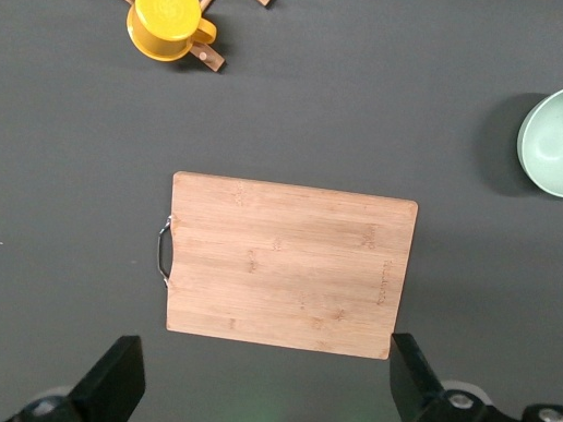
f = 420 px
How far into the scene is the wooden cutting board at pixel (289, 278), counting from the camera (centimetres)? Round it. I'd estimate 59 cm.
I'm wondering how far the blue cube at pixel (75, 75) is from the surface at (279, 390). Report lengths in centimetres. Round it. I can't spot any blue cube.
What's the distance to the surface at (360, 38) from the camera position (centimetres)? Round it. Roughly 52 cm.
